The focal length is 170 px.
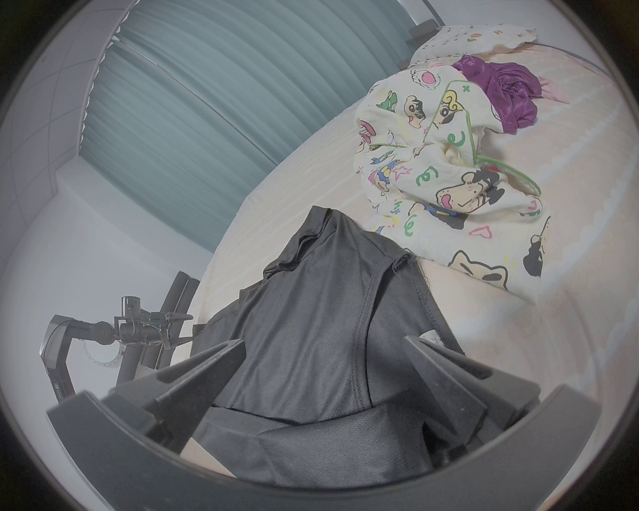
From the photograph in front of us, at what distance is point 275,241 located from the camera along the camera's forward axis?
1.256 ft

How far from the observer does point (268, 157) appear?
1401 mm

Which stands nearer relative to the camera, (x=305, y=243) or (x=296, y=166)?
(x=305, y=243)

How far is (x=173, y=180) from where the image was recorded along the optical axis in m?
1.439

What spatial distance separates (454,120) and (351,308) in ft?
0.608

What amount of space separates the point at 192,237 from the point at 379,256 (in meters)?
2.640

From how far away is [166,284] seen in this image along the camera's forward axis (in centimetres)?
165.8

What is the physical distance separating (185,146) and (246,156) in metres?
0.653

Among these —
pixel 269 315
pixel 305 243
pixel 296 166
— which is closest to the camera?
pixel 269 315

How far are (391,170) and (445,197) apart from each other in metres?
0.072

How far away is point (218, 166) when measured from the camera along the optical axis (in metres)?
1.432

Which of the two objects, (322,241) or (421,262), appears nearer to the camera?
(421,262)

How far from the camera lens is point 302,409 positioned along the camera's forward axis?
0.129 m

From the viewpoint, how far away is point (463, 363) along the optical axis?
53 mm

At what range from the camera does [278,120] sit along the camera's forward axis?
116.8 centimetres

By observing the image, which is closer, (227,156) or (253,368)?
(253,368)

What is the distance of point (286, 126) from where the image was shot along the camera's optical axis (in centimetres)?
120.9

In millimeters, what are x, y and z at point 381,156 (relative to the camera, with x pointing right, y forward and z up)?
(97, 236, 155)

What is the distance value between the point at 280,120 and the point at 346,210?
1418 millimetres

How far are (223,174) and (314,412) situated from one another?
193.3 cm

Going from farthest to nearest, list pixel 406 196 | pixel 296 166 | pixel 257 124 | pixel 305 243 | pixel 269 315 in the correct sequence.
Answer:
pixel 257 124 → pixel 296 166 → pixel 305 243 → pixel 269 315 → pixel 406 196

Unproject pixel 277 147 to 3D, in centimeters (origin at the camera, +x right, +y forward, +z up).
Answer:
(-36.7, 133.7, 94.6)

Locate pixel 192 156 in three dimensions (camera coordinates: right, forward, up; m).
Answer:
(-1.249, 1.306, 0.980)
